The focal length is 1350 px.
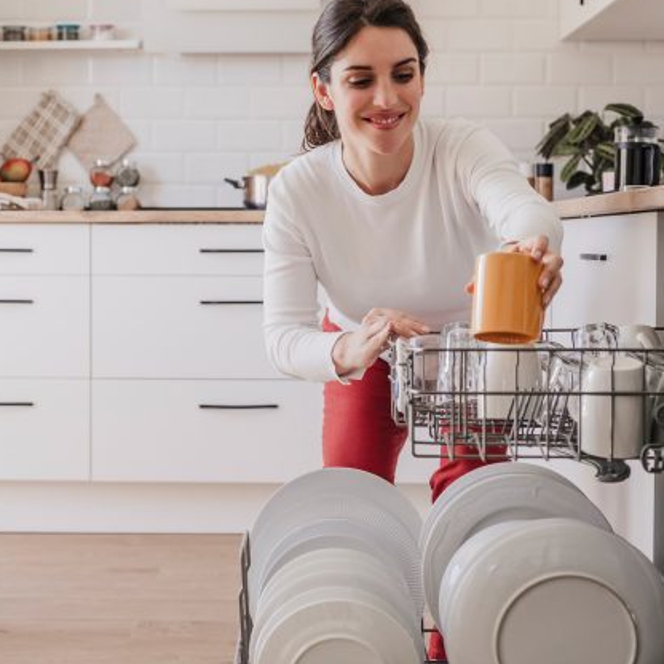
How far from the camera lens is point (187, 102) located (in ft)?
15.2

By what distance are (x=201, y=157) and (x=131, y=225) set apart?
0.79 meters

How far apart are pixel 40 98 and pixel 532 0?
5.53 feet

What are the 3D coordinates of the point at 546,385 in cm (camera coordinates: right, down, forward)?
(24, 6, 152)

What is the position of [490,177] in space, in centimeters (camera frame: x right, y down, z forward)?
(25, -24, 213)

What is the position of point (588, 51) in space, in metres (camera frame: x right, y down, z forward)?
(0.86, -0.94, 4.56)

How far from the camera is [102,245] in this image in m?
3.92

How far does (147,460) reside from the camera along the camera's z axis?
3.97 m

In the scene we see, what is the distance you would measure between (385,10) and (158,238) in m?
1.93

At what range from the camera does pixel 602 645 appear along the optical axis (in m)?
1.36

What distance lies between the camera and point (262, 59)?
4.59 metres

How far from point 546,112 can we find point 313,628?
3.45 meters

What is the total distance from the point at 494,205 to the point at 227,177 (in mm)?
2622

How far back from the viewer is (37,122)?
4.62m

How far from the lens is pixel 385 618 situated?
1.37 metres

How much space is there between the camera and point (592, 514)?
164 centimetres

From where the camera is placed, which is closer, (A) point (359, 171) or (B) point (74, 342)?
(A) point (359, 171)

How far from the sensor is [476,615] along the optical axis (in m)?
1.37

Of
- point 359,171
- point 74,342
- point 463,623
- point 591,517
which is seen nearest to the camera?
point 463,623

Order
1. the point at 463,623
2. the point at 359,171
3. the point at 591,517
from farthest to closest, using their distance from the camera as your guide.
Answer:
the point at 359,171, the point at 591,517, the point at 463,623

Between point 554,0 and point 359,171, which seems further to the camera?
point 554,0

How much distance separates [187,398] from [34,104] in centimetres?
131

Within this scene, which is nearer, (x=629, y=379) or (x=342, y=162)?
(x=629, y=379)
